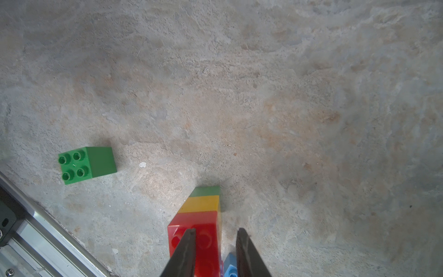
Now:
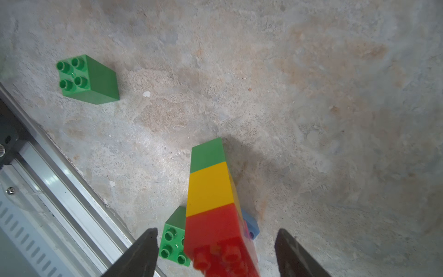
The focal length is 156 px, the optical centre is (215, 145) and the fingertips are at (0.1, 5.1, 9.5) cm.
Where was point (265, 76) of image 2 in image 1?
[247, 142]
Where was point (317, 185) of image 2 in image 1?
[301, 231]
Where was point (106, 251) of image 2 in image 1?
out of view
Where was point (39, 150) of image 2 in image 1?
[37, 227]
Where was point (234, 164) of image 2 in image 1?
[228, 220]
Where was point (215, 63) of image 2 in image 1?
[203, 133]
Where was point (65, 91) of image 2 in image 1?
[68, 181]
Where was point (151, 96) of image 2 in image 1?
[147, 166]
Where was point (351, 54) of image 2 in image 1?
[314, 120]
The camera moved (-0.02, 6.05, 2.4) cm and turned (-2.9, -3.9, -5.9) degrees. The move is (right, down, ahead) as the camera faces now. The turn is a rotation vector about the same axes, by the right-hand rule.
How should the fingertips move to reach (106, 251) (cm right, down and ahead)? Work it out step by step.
In image 1: out of view, so can't triangulate
Estimated depth ≈ 19.4 cm
Right of the camera ≈ -13.6 cm
Down from the camera ≈ 12.2 cm
From the fingertips = (right, down, depth) - fingertips = (-13.6, 12.2, 19.4) - (0.1, 5.1, 9.5) = (-13.7, 7.1, 9.9) cm
Is that point where the fingertips would close? no
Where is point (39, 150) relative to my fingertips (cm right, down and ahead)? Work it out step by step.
In image 1: (37, 227)
Lens distortion: small, but non-square pixels can throw off triangulation
Estimated depth ≈ 20.1 cm
Right of the camera ≈ -22.9 cm
Down from the camera ≈ 0.5 cm
From the fingertips = (right, down, depth) - fingertips = (-22.9, 0.5, 20.1) - (0.1, 5.1, 9.5) = (-23.0, -4.6, 10.6) cm
Is that point where the fingertips would close? no
